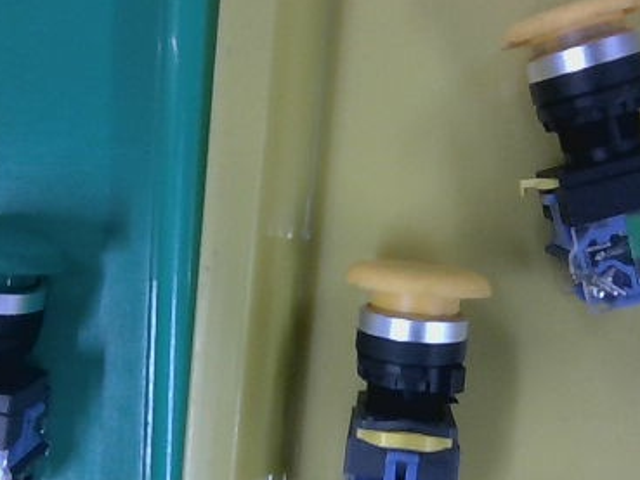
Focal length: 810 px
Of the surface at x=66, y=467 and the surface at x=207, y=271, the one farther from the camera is the surface at x=66, y=467.
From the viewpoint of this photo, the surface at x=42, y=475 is 24.1 centimetres away.
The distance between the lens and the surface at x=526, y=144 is 22.7 centimetres.
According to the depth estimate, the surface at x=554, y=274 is 22.9 centimetres from the camera.
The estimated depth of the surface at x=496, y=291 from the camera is 23.0 centimetres.
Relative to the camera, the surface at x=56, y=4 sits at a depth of 23.4 centimetres.
